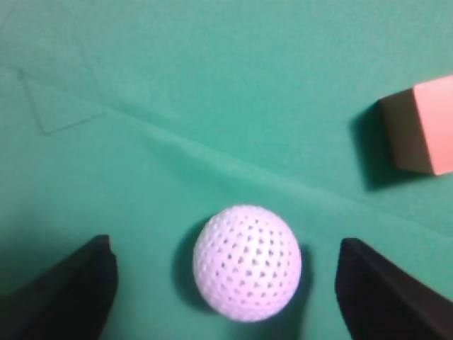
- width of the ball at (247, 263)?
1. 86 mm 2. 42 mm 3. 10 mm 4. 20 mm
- 2. 42 mm
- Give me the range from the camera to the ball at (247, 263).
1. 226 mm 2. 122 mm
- 2. 122 mm
